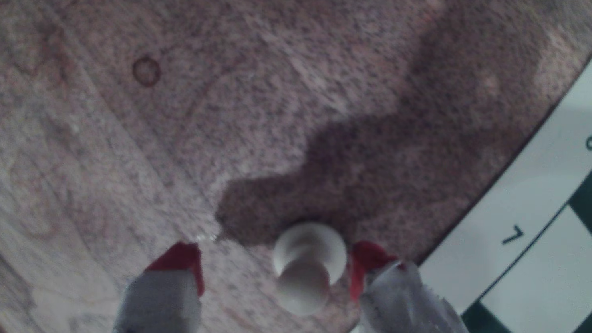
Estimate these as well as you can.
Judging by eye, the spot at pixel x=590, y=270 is one hundred nineteen millimetres from the camera.
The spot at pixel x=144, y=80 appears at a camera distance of one hundred twenty-four millimetres.
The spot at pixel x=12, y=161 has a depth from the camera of one hundred thirty-two millimetres.
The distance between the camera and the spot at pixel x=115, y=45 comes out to one hundred twenty-three millimetres.
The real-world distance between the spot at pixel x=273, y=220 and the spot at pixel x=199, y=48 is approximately forty-eight millimetres.
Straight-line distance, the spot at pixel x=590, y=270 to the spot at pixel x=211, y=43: one hundred twenty-six millimetres.
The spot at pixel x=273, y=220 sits one hundred twenty-six millimetres from the camera.
